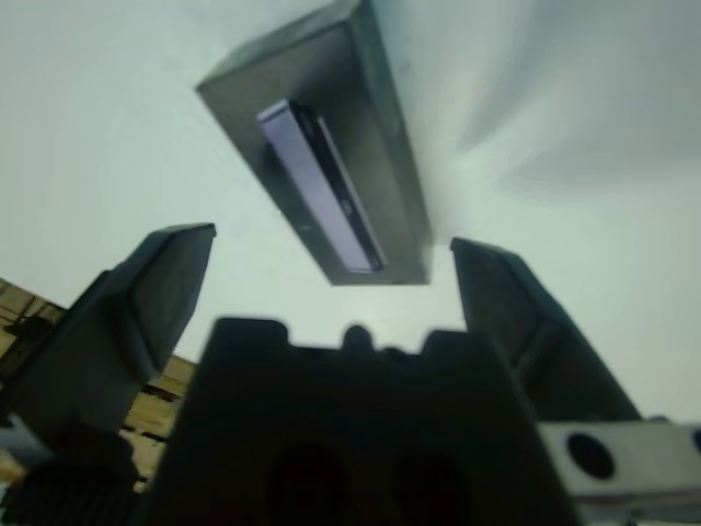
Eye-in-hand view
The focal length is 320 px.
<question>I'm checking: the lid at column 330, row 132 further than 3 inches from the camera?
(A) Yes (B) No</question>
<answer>(A)</answer>
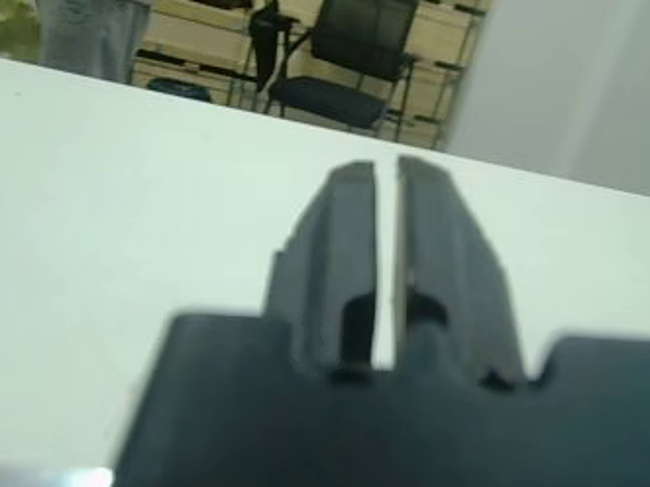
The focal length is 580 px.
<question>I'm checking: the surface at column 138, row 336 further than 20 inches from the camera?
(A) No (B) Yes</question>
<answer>(A)</answer>
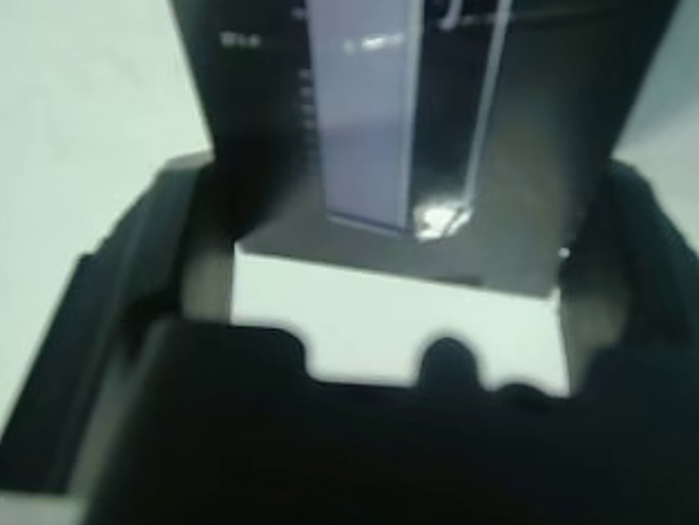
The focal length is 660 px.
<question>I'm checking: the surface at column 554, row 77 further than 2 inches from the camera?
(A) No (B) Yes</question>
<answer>(B)</answer>
